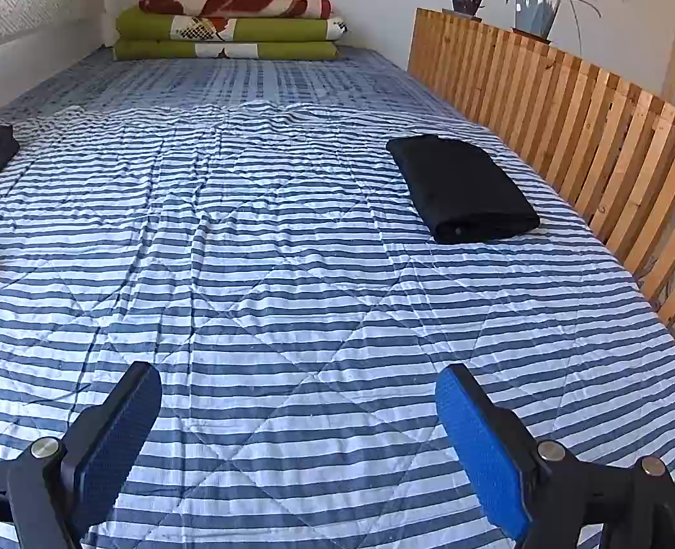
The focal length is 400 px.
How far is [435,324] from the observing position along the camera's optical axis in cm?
38.2

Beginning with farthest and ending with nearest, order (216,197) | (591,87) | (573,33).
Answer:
(573,33) > (591,87) > (216,197)

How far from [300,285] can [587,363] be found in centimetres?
32.5

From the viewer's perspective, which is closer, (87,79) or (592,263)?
(592,263)

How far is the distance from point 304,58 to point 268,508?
4.743 feet

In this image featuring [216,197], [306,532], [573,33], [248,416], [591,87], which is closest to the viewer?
[306,532]

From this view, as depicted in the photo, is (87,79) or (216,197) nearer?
(216,197)

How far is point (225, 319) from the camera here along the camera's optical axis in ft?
1.151

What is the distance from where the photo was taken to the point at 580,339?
0.387 m

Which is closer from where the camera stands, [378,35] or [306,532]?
[306,532]

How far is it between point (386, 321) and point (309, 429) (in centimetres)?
13.6

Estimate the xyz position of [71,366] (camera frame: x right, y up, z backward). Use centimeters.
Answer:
(-22.6, -8.2, -28.0)

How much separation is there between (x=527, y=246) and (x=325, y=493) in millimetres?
427

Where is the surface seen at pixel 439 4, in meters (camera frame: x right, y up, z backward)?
(0.550, 1.335, -1.618)

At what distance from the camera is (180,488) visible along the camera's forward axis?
22.7 cm

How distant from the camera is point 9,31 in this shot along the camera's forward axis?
700mm

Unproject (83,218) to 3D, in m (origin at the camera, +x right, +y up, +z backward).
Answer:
(-0.325, 0.071, -0.434)

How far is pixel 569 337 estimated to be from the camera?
388 millimetres

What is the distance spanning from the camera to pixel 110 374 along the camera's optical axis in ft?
0.931

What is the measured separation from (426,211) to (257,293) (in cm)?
24.6

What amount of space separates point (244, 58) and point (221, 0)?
0.821 ft

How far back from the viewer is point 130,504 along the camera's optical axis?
0.685ft

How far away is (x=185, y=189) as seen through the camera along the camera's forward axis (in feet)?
1.661
